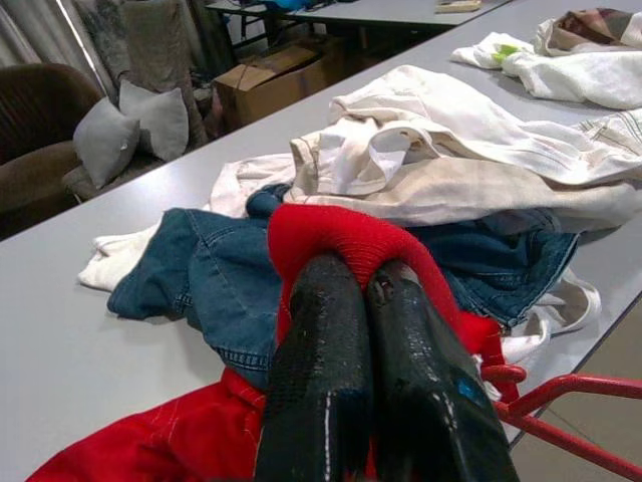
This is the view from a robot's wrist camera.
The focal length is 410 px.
Of the spot at pixel (454, 165) and the spot at pixel (505, 46), the camera is closer to the spot at pixel (454, 165).
In the real scene, the spot at pixel (454, 165) and the spot at pixel (115, 307) are separated by 15.4 inches, point to point.
The depth of the spot at pixel (543, 212) is 14.5 inches.
The depth of the spot at pixel (115, 307) is 18.0 inches.
The spot at pixel (497, 81) is at a depth of 30.8 inches.
The spot at pixel (377, 116) is at a depth of 18.6 inches.
Seen from the camera, the spot at pixel (299, 234) lies at a depth of 3.9 inches.
